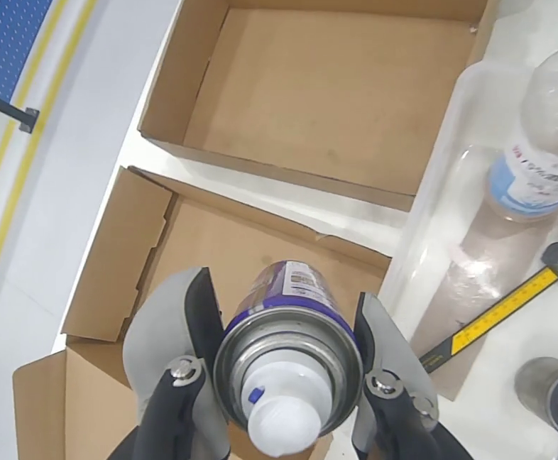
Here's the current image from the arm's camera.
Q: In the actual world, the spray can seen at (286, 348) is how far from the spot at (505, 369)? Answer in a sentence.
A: The distance separating the spray can seen at (286, 348) and the spot at (505, 369) is roughly 0.282 metres.
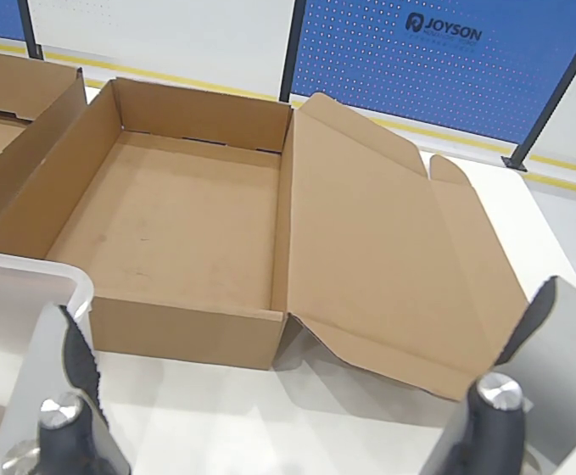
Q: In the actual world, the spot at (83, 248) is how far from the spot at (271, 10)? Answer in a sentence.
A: The distance separating the spot at (83, 248) and the spot at (271, 10) is roughly 2.184 metres.
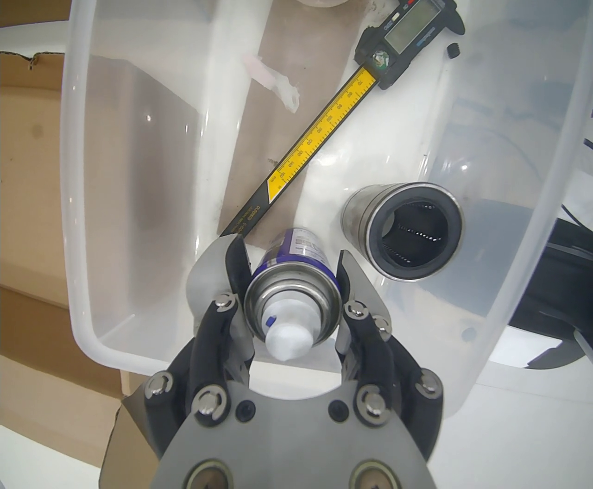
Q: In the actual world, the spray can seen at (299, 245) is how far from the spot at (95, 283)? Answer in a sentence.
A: The distance separating the spray can seen at (299, 245) and the spot at (95, 283) is roughly 0.103 metres.
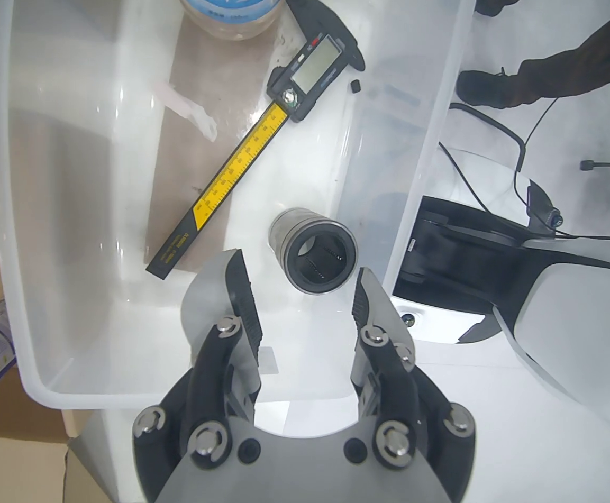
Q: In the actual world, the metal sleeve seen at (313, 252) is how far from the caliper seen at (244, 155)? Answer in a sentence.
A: The distance separating the metal sleeve seen at (313, 252) and the caliper seen at (244, 155) is roughly 0.090 metres.
